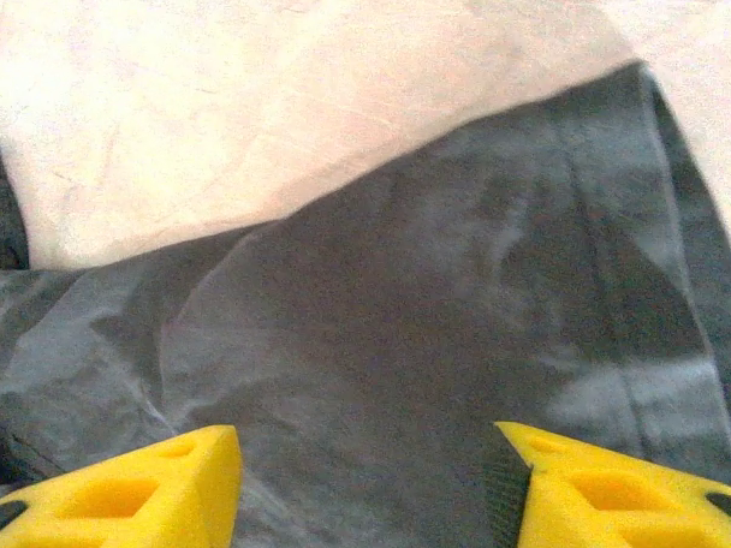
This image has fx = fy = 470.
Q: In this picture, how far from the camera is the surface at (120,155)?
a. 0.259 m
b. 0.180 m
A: a.
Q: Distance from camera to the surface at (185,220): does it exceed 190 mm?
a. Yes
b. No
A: a.
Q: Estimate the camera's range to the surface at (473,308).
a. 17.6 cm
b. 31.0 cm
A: a.
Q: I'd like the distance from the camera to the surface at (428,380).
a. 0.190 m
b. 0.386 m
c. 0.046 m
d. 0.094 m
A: a.
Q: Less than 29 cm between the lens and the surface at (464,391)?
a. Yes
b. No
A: a.
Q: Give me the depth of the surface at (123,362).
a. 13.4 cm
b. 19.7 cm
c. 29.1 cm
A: c.
